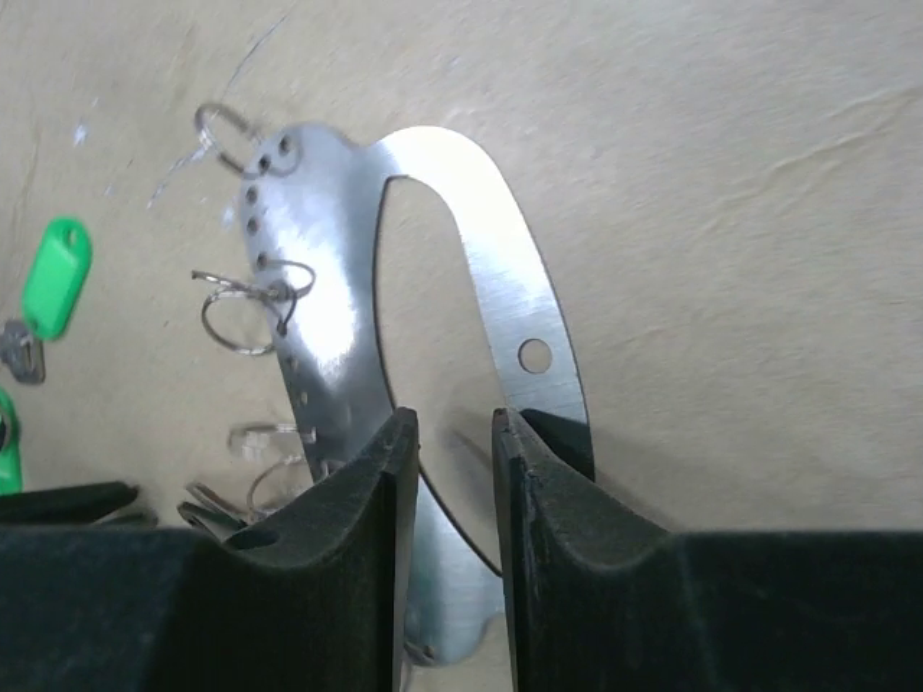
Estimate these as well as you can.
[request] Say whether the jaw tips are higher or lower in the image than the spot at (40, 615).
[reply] higher
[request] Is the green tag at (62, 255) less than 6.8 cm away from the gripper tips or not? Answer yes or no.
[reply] no
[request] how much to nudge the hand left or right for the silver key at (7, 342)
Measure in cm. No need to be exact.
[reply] left by 17 cm
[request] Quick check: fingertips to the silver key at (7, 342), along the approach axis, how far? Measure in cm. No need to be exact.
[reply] around 7 cm
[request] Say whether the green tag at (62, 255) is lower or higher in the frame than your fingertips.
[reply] higher
